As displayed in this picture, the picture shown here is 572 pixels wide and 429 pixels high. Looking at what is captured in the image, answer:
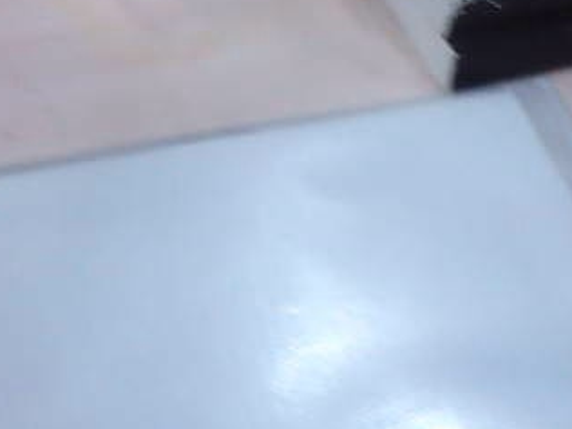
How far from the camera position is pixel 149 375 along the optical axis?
0.335 meters

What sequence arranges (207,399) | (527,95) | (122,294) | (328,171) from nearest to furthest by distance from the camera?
(207,399) < (122,294) < (328,171) < (527,95)

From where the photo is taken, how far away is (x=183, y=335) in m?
0.347

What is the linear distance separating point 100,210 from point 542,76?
25.3 cm

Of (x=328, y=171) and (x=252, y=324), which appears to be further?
(x=328, y=171)

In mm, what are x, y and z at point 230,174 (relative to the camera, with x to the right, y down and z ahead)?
(-27, -19, 404)

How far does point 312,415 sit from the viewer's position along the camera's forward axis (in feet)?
1.066

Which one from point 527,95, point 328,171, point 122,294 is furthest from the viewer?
point 527,95

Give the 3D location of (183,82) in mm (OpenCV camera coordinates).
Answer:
(-53, -70, 444)

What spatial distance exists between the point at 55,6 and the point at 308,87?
15.1cm

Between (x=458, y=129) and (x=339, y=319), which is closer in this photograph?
(x=339, y=319)

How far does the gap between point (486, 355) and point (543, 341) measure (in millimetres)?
28

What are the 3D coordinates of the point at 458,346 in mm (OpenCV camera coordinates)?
(74, 57, 347)

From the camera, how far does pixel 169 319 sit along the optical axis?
0.352m

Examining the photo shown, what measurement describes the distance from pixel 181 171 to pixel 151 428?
5.22 inches

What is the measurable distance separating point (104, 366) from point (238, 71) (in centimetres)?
18.5

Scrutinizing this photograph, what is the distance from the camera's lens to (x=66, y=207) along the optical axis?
38.8 cm

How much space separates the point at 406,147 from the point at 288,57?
0.090m

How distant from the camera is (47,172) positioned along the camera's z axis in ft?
1.314

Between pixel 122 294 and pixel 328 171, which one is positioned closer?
pixel 122 294

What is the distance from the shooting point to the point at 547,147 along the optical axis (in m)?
0.424

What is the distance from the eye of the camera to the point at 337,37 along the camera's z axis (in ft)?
1.555

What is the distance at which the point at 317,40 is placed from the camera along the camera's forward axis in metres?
0.471
